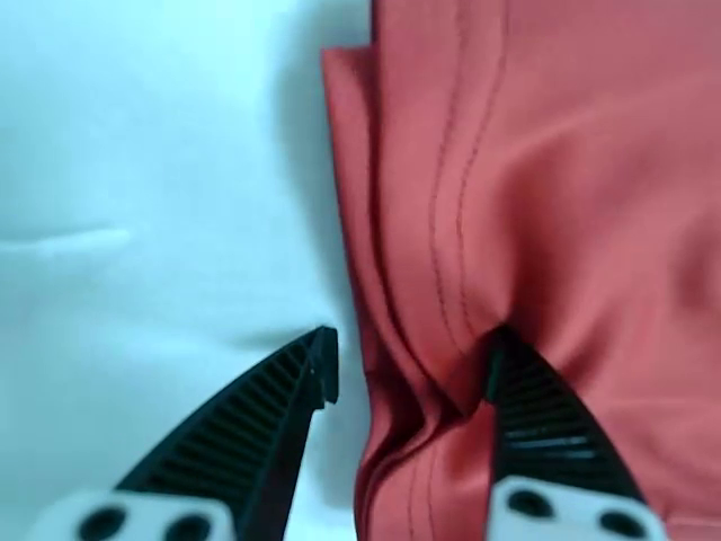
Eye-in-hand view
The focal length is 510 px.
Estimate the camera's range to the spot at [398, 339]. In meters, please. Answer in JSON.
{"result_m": 0.126}
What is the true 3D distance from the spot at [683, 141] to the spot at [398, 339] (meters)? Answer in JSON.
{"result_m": 0.077}
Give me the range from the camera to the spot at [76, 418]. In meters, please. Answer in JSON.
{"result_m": 0.139}
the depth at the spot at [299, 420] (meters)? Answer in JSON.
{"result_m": 0.107}
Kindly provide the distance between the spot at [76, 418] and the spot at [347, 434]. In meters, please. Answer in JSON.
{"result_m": 0.074}
